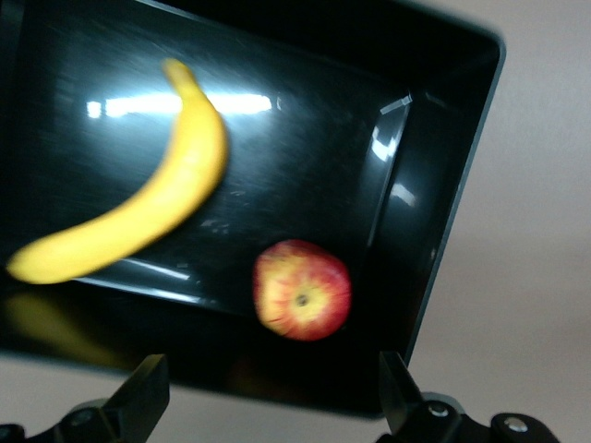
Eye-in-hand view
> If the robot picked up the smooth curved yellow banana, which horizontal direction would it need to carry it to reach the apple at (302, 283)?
Right.
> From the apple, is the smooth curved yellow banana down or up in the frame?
Up.
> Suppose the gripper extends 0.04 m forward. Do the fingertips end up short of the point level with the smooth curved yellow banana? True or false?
True.
